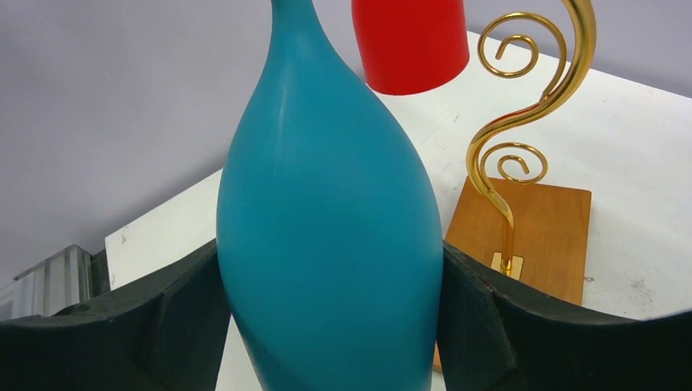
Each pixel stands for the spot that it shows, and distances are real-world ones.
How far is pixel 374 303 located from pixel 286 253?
0.083ft

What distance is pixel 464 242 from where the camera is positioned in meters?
0.360

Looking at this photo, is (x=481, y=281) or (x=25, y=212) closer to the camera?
(x=481, y=281)

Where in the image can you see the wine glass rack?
(530, 231)

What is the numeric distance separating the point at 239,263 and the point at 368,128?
1.83 inches

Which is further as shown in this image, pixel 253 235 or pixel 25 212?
pixel 25 212

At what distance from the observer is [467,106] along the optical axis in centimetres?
53.6

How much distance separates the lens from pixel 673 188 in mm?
365

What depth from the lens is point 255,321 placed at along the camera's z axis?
9.5 cm

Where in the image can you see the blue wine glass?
(322, 223)

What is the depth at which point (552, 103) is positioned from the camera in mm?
199

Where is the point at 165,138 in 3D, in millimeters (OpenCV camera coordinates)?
(-263, -83, 529)

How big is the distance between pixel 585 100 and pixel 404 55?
35.0 centimetres

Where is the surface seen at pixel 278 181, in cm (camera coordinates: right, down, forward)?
(-1.5, -0.3, 8.4)

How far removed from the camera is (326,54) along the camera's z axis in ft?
0.293

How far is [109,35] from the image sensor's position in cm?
43.2

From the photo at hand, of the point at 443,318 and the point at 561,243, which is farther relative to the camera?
the point at 561,243

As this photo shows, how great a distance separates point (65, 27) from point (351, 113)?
1.579 feet

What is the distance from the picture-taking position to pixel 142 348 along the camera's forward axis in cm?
7.3
